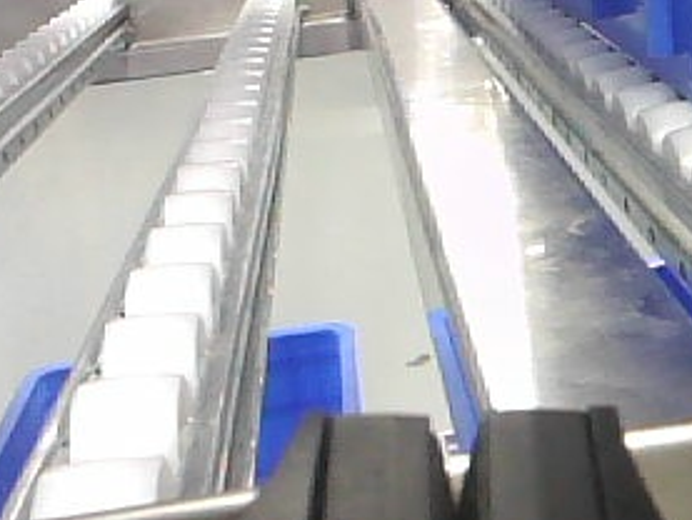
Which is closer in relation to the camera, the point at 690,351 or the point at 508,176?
the point at 690,351

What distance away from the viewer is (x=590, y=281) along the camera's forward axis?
0.912 ft

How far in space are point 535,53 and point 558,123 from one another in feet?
0.251

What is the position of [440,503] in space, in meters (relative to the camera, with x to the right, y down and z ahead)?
(0.008, 0.019, 0.100)

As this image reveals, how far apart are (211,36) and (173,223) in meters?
0.713

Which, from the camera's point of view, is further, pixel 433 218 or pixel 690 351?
pixel 433 218

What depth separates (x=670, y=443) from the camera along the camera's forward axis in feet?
0.518

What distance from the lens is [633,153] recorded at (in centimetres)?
44.0

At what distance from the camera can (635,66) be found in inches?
19.49

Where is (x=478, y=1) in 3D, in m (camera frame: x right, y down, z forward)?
(0.091, -0.178, 0.839)

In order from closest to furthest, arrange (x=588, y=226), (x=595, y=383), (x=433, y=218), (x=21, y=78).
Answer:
(x=595, y=383)
(x=588, y=226)
(x=433, y=218)
(x=21, y=78)

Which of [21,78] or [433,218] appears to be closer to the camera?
[433,218]

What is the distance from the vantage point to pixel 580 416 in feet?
0.356

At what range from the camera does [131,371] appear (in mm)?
281

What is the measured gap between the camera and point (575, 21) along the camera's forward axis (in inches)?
24.58

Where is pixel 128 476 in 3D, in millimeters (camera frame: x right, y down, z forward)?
(-39, 39, 232)

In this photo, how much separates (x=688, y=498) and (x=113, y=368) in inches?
6.20

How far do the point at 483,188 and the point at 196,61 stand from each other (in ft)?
2.442

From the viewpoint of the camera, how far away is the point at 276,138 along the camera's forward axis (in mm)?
522

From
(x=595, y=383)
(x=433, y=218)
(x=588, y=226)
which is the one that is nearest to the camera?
(x=595, y=383)

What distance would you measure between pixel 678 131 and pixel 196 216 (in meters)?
0.159

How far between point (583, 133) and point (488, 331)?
9.82 inches

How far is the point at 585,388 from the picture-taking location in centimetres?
23.9
